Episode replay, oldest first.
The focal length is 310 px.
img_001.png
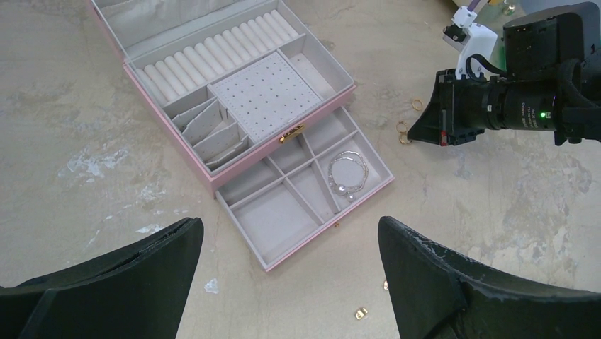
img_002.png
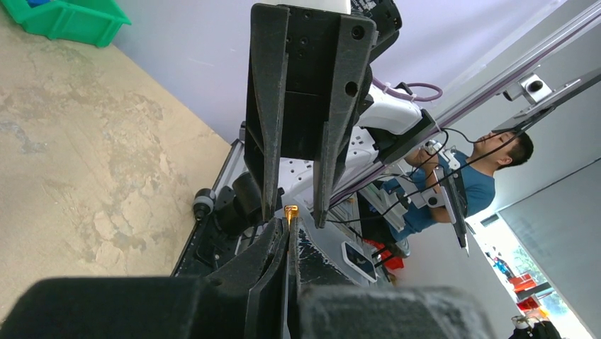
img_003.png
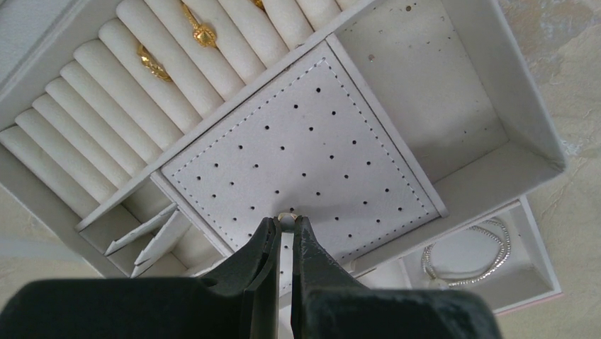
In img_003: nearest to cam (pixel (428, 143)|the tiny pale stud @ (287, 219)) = the tiny pale stud @ (287, 219)
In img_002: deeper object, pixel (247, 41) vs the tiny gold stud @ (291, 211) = pixel (247, 41)
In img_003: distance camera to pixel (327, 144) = 13.9 cm
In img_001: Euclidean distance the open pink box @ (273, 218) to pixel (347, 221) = 10.6 cm
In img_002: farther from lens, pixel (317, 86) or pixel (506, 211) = pixel (506, 211)
